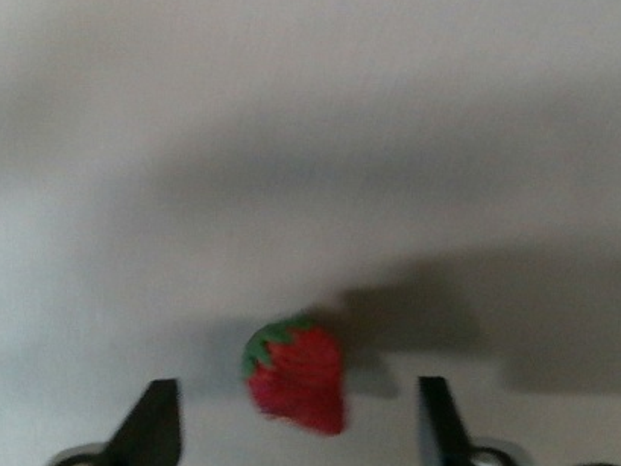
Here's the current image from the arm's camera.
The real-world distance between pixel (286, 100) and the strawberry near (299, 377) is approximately 84 millimeters.
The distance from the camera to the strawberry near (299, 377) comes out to 184 millimeters.
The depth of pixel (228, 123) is 188 millimeters.
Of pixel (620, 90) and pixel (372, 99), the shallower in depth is pixel (620, 90).
